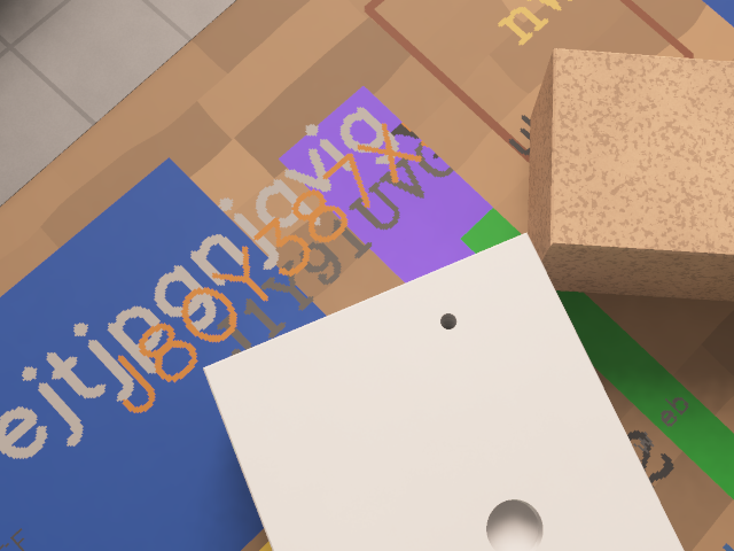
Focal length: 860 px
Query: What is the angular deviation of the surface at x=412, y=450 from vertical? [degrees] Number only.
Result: 90
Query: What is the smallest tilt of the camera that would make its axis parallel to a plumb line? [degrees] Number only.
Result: 16
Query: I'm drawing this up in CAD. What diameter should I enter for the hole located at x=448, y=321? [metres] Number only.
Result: 0.005
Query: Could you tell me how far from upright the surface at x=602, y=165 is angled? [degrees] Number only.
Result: 90
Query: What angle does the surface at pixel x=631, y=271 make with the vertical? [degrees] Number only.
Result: 0
